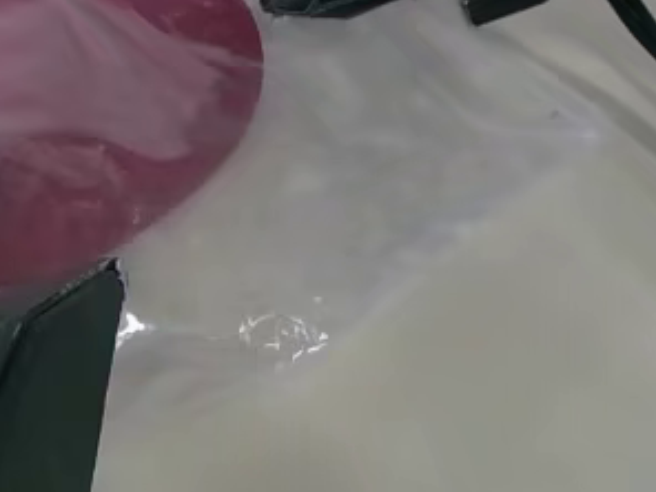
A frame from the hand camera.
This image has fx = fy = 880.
Estimate the camera's range to the point at (351,337).
244 mm from the camera.
Distance of the point at (255,69) from the lens?
Depth: 267 mm.
what's the gap in depth from the point at (36,406) to the point at (320,289)
I'd say 177 mm.
Using depth, how far is the point at (320,289) from the point at (333,291)?
Just about 4 mm.
How far does the point at (209,151) lie from the point of view of this shot?
Estimated at 250 mm.
So how far away from us is the point at (333,291) in this picture?
I'd estimate 251 mm.
For this image, determine the depth of the point at (209,78).
Its depth is about 242 mm.
What is the true 3D distance from the point at (36,406) to the point at (255,69)?
Approximately 205 mm.
